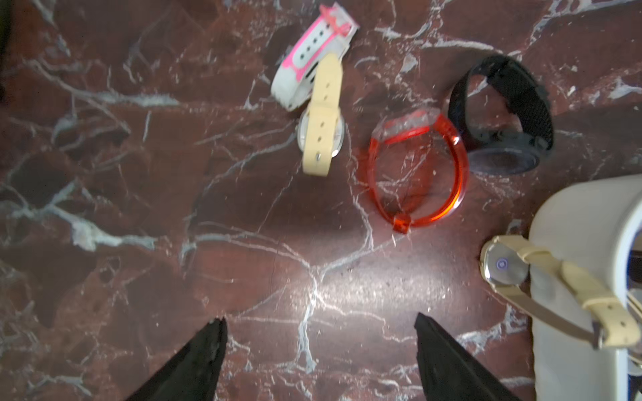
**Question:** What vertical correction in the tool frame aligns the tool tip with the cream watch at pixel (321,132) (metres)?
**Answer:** 0.066 m up

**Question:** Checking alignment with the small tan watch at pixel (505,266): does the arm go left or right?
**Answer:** Right

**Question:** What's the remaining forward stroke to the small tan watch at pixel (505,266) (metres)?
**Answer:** 0.069 m

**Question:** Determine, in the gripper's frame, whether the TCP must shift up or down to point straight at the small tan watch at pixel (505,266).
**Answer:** Down

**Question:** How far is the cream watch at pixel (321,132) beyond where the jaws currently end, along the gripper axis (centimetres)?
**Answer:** 5.0 cm

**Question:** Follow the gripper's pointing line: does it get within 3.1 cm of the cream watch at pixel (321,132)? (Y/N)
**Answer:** N

